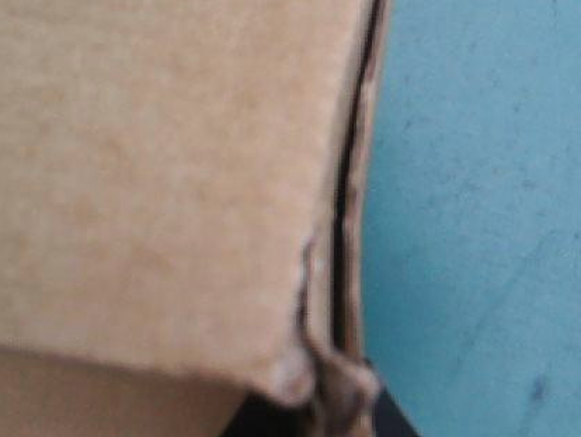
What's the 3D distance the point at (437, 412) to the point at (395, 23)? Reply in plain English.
Approximately 0.148 m.
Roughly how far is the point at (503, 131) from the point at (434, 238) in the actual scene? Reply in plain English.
I get 0.048 m.
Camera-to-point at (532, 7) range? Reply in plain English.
It's 0.259 m away.
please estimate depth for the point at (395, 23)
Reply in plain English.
The camera is 0.264 m from the point at (395, 23).
